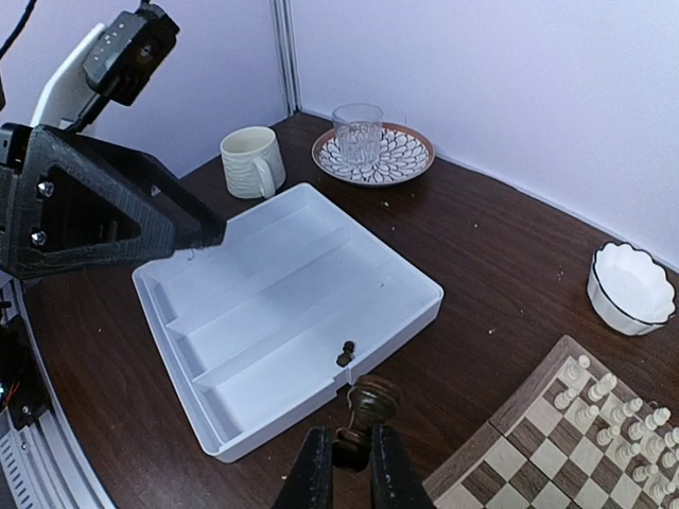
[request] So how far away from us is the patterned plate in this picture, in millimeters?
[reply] 618
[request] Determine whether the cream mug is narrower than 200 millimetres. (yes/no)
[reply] yes
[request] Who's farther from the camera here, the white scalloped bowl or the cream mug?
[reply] cream mug
